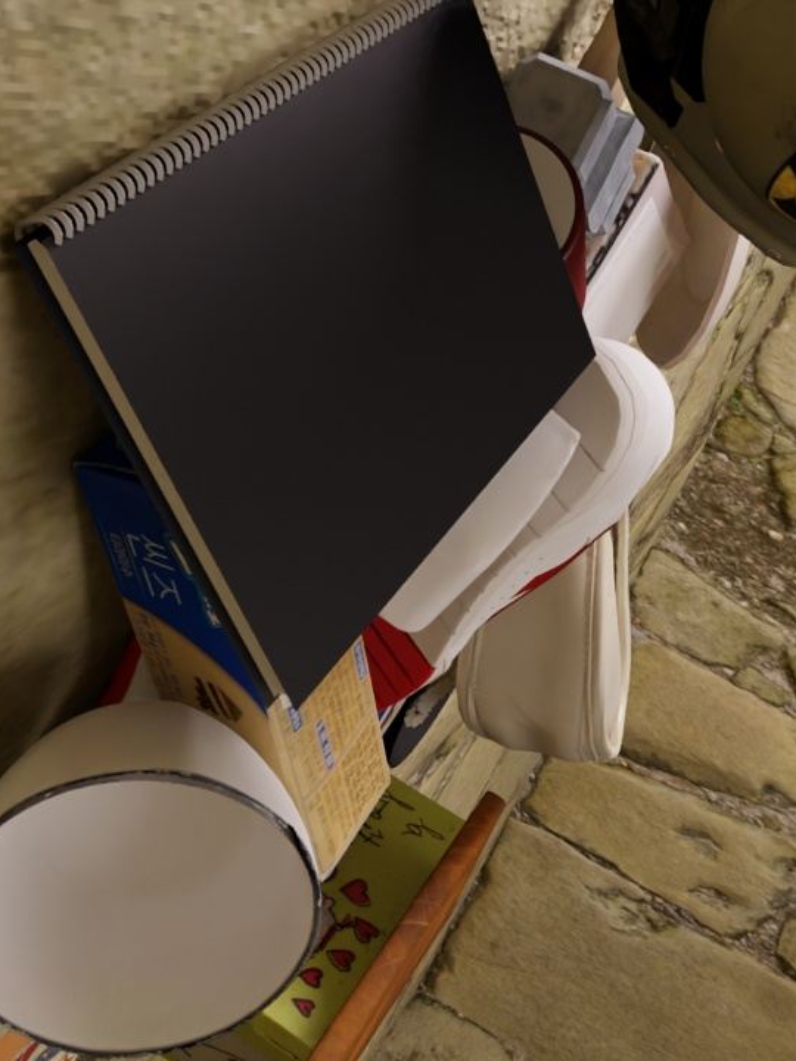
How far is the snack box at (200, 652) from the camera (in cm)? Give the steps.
Endpoints: (74, 464), (386, 792)
Physical size ≈ 16.1 cm
Apparent size = √((386 − 74)² + (792 − 464)²) = 453 px
Focal length ≈ 1350 px
Depth = focal length × physical size ÷ apparent size = 1350 × 16.1 ÷ 453 = 48.0 cm
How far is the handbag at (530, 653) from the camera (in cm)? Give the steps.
Endpoints: (613, 527), (613, 759)
Physical size ≈ 13.4 cm
Apparent size = 759 − 527 = 232 px
Depth = focal length × physical size ÷ apparent size = 1350 × 13.4 ÷ 232 = 78.0 cm
